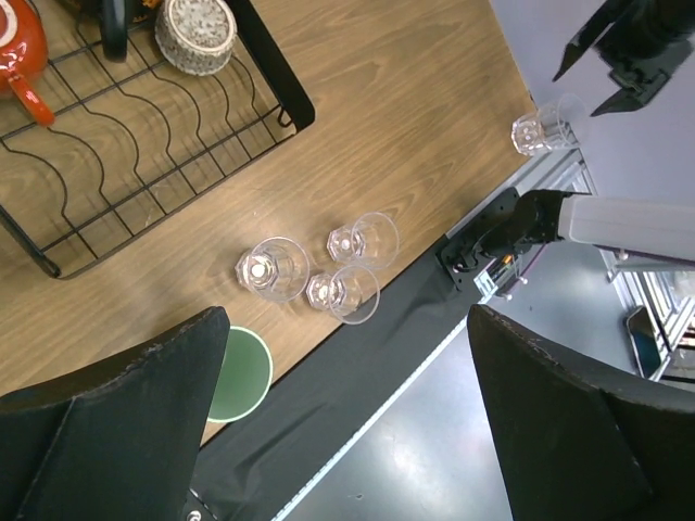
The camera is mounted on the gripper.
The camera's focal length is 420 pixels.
Quick one: fingertip distance to the white speckled cup near (193, 29)? A rough figure will do. Reply in plain English. Answer: Straight-line range from the fingertips to the white speckled cup near (193, 29): 356 mm.
What's the left-right separation from the fingertips to the green cup near (244, 380)? A rough figure will do. Answer in a sentence. Answer: Laterally, the green cup near (244, 380) lies away from the gripper tips by 95 mm left.
Does the rack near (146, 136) lie on the left-hand or right-hand side of the gripper? Answer in a sentence. Answer: To bring the tool in line with the rack, nudge it left.
